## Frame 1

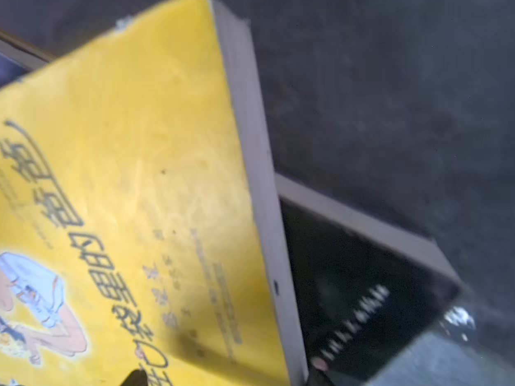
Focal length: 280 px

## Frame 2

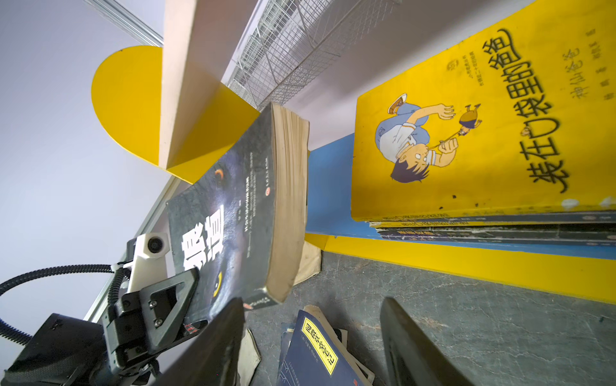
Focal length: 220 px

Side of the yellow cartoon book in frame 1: left.
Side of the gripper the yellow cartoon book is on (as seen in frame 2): right
